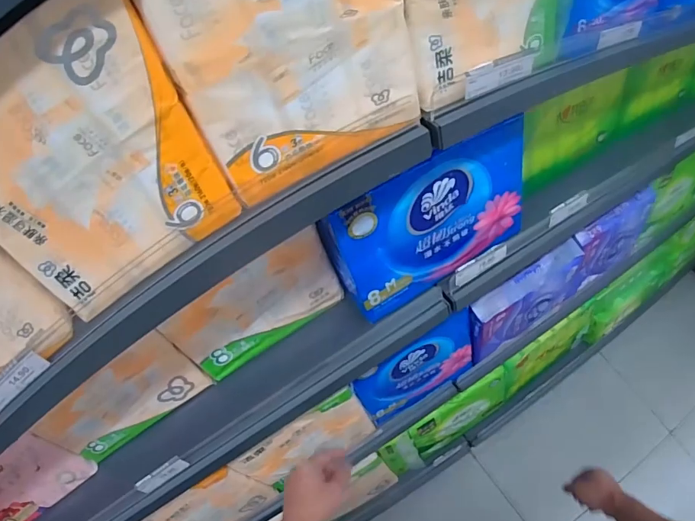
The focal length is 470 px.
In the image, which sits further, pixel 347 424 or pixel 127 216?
pixel 347 424

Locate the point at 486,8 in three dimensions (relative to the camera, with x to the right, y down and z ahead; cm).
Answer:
(12.8, -26.3, 41.4)

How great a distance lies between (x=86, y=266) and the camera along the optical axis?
15.25 inches

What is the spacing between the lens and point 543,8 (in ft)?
1.48

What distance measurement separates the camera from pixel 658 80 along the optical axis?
2.530ft

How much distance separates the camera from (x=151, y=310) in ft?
1.45

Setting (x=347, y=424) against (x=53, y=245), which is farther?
(x=347, y=424)

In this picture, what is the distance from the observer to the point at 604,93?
70.1 centimetres

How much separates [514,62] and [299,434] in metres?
0.71

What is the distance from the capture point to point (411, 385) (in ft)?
3.08

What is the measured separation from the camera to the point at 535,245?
2.568ft

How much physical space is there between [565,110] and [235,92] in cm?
57.9

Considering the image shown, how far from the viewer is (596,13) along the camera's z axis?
45.8 cm

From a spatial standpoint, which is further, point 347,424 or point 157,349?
point 347,424

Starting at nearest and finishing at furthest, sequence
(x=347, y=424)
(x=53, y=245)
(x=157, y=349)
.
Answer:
(x=53, y=245)
(x=157, y=349)
(x=347, y=424)

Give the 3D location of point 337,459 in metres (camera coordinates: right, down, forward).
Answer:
(-0.018, 0.257, 0.574)

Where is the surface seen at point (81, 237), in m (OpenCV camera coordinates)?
(-0.236, -0.029, 0.368)

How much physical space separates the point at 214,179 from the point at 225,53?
12.0 centimetres

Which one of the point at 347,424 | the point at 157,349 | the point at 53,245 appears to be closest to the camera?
the point at 53,245

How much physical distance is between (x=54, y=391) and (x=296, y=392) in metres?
0.39

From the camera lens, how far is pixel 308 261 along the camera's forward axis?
68.2cm

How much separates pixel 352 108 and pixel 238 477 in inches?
27.41

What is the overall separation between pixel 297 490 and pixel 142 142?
421 millimetres
